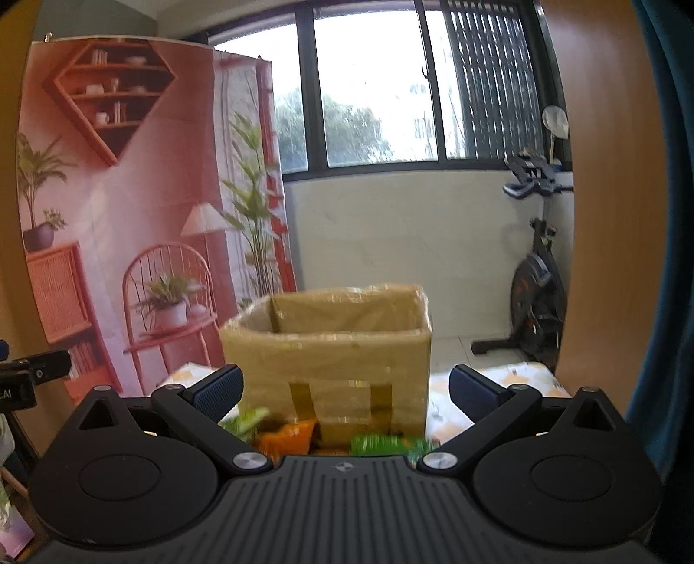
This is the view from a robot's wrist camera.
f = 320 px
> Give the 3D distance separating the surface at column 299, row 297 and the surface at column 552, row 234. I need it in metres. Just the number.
1.13
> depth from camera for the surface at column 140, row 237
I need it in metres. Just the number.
1.01
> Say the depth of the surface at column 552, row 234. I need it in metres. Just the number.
1.15
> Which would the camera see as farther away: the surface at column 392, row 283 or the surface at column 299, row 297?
surface at column 392, row 283
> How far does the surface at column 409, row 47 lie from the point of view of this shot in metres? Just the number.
1.54
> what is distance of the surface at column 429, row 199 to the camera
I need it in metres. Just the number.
1.67
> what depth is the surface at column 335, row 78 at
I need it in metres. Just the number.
1.67
